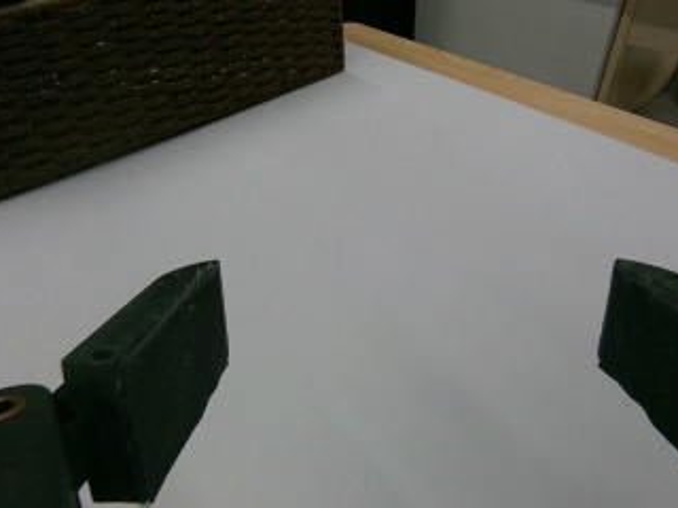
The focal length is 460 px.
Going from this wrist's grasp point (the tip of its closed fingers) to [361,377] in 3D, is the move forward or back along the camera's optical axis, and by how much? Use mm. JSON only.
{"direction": "forward", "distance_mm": 123}

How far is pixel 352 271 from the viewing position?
288 millimetres

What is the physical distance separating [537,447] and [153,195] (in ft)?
1.040

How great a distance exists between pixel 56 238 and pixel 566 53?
145.1 centimetres

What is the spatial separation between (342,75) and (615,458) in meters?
0.442

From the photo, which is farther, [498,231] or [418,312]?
[498,231]

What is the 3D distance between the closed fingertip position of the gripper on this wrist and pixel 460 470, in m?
0.125

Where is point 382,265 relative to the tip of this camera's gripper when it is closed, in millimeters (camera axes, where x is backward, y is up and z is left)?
(-178, 1, -11)

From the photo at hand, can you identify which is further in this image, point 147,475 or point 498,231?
point 498,231

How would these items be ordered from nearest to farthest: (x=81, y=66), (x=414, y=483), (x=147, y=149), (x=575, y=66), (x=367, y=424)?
(x=414, y=483) → (x=367, y=424) → (x=81, y=66) → (x=147, y=149) → (x=575, y=66)

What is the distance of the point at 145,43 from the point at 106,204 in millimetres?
133

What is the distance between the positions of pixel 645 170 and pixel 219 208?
324 mm

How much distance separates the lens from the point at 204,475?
0.677 feet

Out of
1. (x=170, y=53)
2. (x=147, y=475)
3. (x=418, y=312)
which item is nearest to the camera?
(x=147, y=475)

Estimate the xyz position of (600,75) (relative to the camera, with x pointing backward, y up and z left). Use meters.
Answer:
(-1.293, 0.527, -0.769)

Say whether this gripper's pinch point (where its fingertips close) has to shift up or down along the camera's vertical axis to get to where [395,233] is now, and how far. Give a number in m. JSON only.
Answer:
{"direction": "up", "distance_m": 0.022}

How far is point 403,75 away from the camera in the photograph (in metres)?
0.493

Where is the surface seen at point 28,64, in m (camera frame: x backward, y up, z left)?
(-0.344, 0.136, 0.222)

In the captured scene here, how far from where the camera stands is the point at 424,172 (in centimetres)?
35.9

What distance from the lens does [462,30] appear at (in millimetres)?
1545

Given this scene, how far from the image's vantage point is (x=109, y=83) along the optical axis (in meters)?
0.379

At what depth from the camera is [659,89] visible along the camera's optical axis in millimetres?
1617

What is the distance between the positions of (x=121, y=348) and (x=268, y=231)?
0.259 m

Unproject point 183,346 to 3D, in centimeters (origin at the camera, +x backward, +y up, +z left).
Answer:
(-8.1, -1.6, 2.7)

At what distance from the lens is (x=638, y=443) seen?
19.5 cm

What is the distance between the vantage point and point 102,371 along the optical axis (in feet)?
0.211

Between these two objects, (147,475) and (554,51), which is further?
(554,51)
